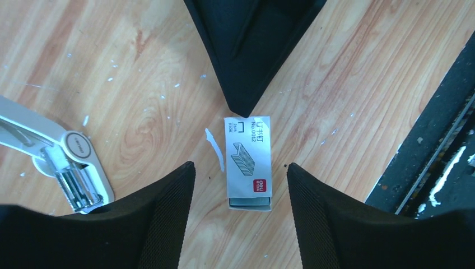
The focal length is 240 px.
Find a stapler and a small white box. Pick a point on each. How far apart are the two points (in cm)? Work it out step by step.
Stapler: pixel (60, 149), depth: about 16.7 cm
Small white box: pixel (248, 131), depth: about 16.1 cm
Difference across the image: about 13.2 cm
Depth difference = 16.7 - 16.1 = 0.6 cm
Total distance = sqrt(difference across the image^2 + depth difference^2) = sqrt(13.2^2 + 0.6^2) = 13.2 cm
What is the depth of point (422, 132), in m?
0.184
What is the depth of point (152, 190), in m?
0.096
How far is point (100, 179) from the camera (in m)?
0.180
